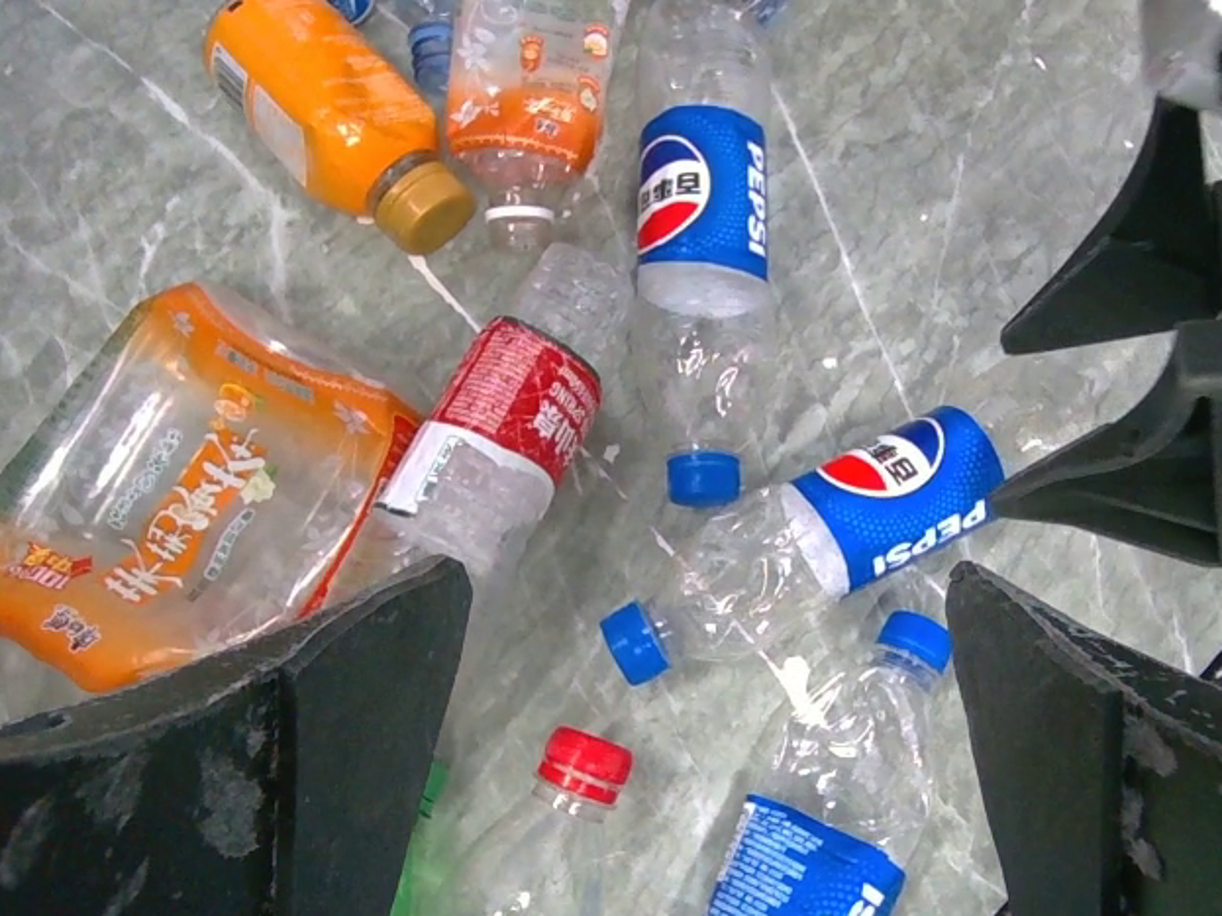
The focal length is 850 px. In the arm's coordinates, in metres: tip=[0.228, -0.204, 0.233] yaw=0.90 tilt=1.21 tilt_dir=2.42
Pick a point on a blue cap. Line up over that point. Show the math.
Blue cap: at (628, 628)
Going straight down, the gripper lands at: (652, 672)
Error right in the picture ≈ -0.010 m
Error up in the picture ≈ 0.015 m
Picture right, in the arm's axes = (cos(yaw), sin(yaw)) = (cos(0.90), sin(0.90)) = (0.622, 0.783)
Picture up, in the arm's axes = (-sin(yaw), cos(yaw)) = (-0.783, 0.622)
Move = error right * picture right + error up * picture up = -0.010 * (0.622, 0.783) + 0.015 * (-0.783, 0.622) = (-0.018, 0.001) m
Goal = tip + move = (0.228, -0.204) + (-0.018, 0.001) = (0.210, -0.203) m
Length of the move = sqrt((-0.018)^2 + 0.001^2) = 0.018 m
Lined up to begin with (within 0.02 m)? 0.018 < 0.02, so yes
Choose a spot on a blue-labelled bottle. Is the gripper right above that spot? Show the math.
Blue-labelled bottle: at (818, 534)
Going straight down, the gripper lands at: (652, 672)
Error right in the picture ≈ 0.060 m
Error up in the picture ≈ 0.051 m
Picture right, in the arm's axes = (cos(yaw), sin(yaw)) = (cos(0.90), sin(0.90)) = (0.622, 0.783)
Picture up, in the arm's axes = (-sin(yaw), cos(yaw)) = (-0.783, 0.622)
Move = error right * picture right + error up * picture up = 0.060 * (0.622, 0.783) + 0.051 * (-0.783, 0.622) = (-0.003, 0.079) m
Goal = tip + move = (0.228, -0.204) + (-0.003, 0.079) = (0.225, -0.125) m
Length of the move = sqrt((-0.003)^2 + 0.079^2) = 0.079 m
Lined up (within 0.02 m)? 0.079 >= 0.02, so no
